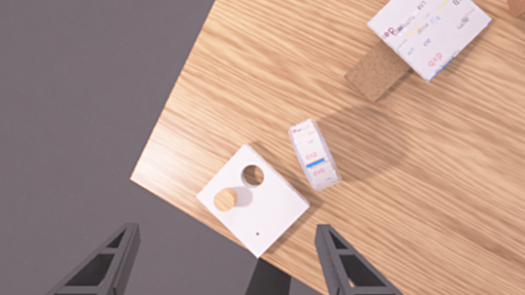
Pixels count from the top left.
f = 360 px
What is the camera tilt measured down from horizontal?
about 81 degrees
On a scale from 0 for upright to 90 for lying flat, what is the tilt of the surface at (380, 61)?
about 90 degrees
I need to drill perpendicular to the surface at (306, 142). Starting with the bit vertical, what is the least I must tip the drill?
about 27 degrees
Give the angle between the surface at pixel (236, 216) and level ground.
about 0 degrees
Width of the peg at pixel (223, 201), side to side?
about 2.8 centimetres
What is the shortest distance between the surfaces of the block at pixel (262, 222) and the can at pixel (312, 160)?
about 2.7 centimetres
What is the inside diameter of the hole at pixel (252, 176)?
about 3.2 centimetres
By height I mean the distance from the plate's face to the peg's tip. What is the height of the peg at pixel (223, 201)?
about 2.5 centimetres
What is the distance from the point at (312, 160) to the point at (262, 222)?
about 13.0 centimetres
